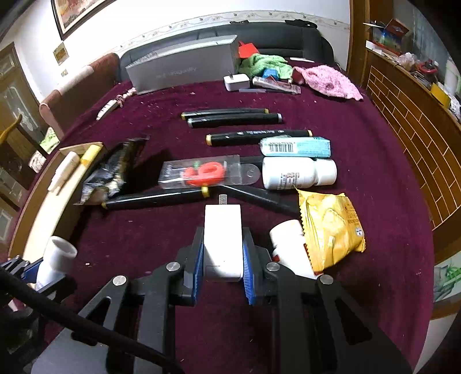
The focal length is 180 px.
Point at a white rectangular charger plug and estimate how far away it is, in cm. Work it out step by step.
Pixel: (222, 236)
Edges: (203, 242), (242, 242)
Apparent span = 242 − 203 = 39 px
Real span ≈ 2.3 cm
Distance = focal length × real span ÷ apparent span = 180 × 2.3 ÷ 39 = 10.6 cm
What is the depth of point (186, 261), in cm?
8.2
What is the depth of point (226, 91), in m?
0.334
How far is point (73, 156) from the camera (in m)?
0.262
